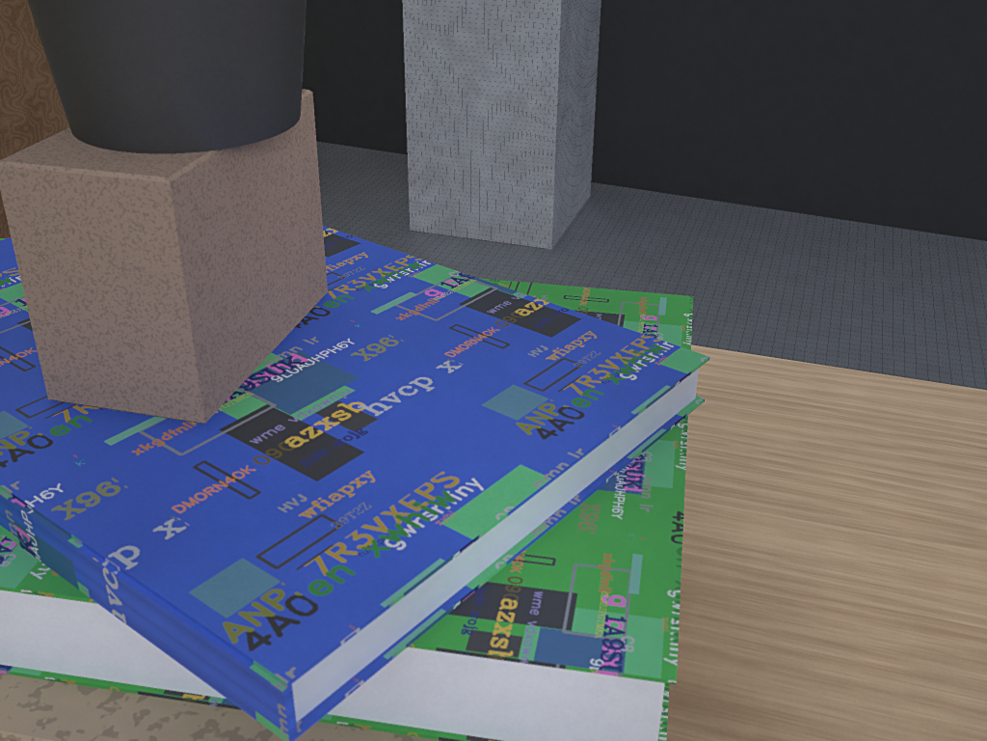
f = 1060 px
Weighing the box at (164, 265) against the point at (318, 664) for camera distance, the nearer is the point at (318, 664).
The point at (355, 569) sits 20 cm from the camera.
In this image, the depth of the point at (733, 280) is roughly 280 cm.
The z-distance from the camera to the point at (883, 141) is 304 cm.
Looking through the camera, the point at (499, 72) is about 277 cm away.
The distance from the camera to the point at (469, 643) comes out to 20 cm.
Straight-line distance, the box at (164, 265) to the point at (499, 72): 266 cm.
